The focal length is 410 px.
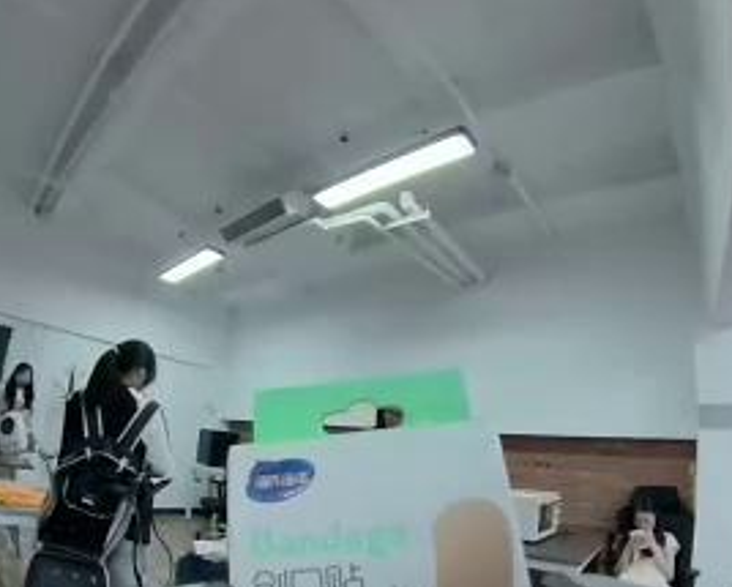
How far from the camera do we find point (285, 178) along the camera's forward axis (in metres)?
3.723

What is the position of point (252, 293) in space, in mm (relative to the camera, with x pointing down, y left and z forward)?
(-27, 1586, 5770)

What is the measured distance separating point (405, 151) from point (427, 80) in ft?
1.833

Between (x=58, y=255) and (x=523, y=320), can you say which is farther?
(x=58, y=255)

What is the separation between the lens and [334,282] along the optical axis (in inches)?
197.44

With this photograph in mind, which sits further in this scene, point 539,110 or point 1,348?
point 1,348

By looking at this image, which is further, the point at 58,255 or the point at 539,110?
the point at 58,255

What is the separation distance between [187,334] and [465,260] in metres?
4.206

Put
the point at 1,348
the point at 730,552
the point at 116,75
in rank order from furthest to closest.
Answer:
the point at 1,348
the point at 116,75
the point at 730,552

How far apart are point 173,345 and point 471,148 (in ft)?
15.981

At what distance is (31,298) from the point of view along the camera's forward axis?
4.322 metres

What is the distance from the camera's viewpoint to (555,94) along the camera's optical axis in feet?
8.226

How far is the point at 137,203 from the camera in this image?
425.6 cm

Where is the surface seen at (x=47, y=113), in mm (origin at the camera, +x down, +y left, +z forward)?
(-1685, 2714, 3101)

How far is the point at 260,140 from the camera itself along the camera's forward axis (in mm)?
3333

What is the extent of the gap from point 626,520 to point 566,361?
1280mm

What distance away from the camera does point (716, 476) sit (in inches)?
77.29

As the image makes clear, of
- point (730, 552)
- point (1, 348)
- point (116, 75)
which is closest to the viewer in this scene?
point (730, 552)

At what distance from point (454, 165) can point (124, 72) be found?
2.534 m

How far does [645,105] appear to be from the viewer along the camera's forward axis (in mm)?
2376

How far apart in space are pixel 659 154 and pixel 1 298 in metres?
6.603

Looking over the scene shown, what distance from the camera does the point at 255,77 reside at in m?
2.763

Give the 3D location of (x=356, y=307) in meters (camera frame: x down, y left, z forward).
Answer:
(0.148, 0.107, 4.641)
